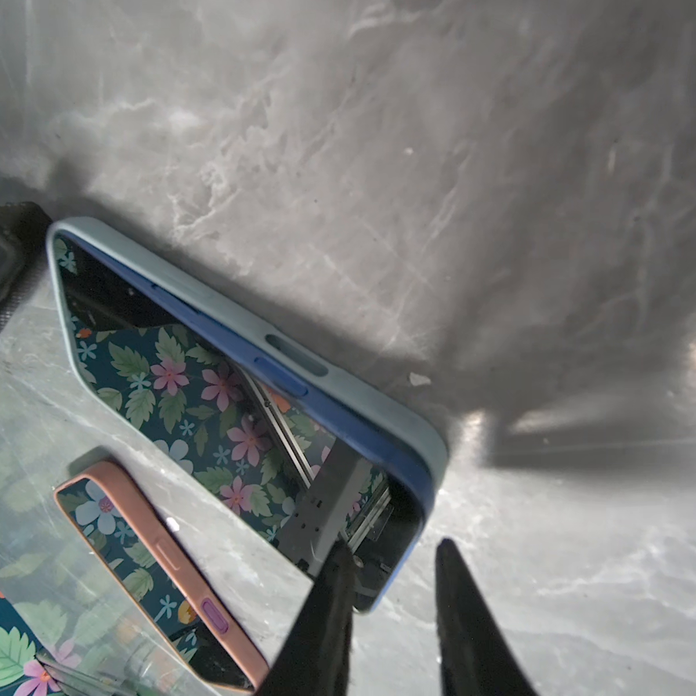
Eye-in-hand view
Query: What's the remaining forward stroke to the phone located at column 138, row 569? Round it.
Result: 9 centimetres
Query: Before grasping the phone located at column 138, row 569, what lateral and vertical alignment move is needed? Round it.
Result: left by 15 centimetres and down by 13 centimetres
